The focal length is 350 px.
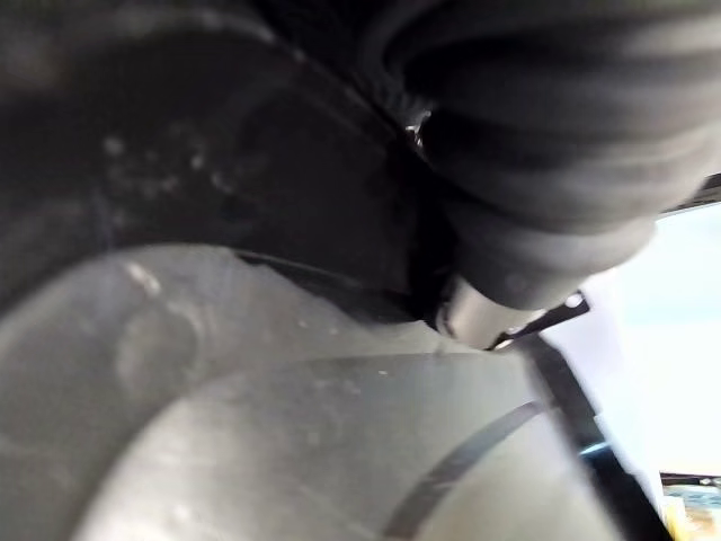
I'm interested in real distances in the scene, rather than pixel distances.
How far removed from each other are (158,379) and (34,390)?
2.9cm

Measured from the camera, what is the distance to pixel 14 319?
7.6cm

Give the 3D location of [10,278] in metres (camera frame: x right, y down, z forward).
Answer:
(-0.089, -0.003, 0.088)

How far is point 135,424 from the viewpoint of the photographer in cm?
10.4

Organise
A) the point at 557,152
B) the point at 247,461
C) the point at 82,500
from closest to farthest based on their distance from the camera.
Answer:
1. the point at 557,152
2. the point at 82,500
3. the point at 247,461

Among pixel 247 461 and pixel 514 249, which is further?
pixel 247 461

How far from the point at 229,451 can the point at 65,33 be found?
0.384 ft

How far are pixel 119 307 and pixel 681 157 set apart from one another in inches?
4.63

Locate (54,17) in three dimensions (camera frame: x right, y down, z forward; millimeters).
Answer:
(-65, -57, 72)

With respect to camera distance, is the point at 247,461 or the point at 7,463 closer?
the point at 7,463

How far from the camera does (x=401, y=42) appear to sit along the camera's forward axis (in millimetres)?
71

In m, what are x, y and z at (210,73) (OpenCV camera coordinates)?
(-0.039, -0.054, 0.088)

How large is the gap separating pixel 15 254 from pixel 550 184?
0.13 m

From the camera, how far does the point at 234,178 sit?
93 millimetres

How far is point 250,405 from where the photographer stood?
12.8cm

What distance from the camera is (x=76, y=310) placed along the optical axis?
71mm

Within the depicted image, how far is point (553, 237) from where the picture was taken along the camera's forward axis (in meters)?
0.08

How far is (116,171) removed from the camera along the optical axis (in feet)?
0.25

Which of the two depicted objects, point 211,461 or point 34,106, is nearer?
point 34,106

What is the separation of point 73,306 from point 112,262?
12mm

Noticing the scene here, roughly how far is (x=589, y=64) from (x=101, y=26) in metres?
0.10

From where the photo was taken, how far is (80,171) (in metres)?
0.08

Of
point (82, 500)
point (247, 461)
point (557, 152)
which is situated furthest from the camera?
point (247, 461)
